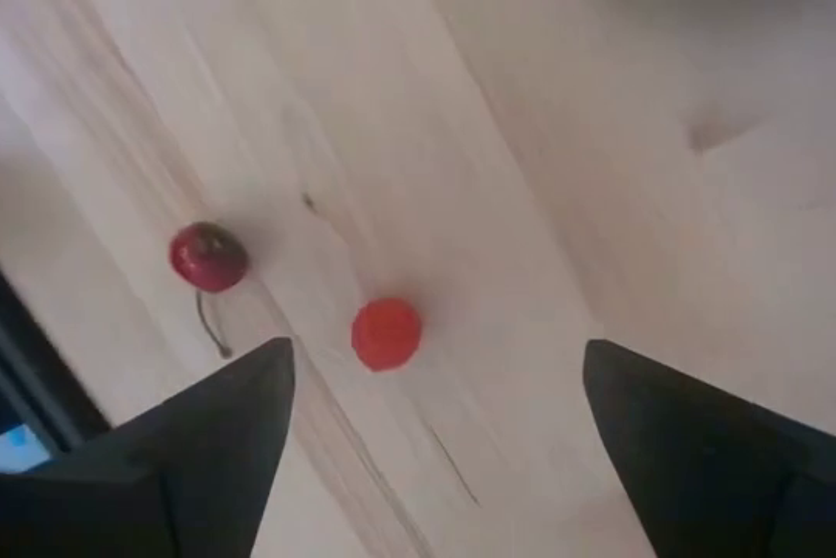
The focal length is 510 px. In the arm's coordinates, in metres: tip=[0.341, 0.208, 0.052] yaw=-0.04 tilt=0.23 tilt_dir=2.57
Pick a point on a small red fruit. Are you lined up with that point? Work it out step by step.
Small red fruit: pixel (386, 332)
Going straight down, the gripper lands at: (473, 292)
Offset right in the image ≈ -0.027 m
Offset up in the image ≈ -0.011 m
Image right, in the arm's axes = (cos(yaw), sin(yaw)) = (cos(-0.04), sin(-0.04)) = (0.999, -0.040)
Image up, in the arm's axes = (-sin(yaw), cos(yaw)) = (0.040, 0.999)
Move = offset right * image right + offset up * image up = -0.027 * (0.999, -0.040) + (-0.011) * (0.040, 0.999) = (-0.027, -0.010) m
Goal = tip + move = (0.341, 0.208) + (-0.027, -0.010) = (0.314, 0.198) m
Length of the move = sqrt((-0.027)^2 + (-0.010)^2) = 0.029 m
Lined up (within 0.02 m)? 0.029 >= 0.02, so no
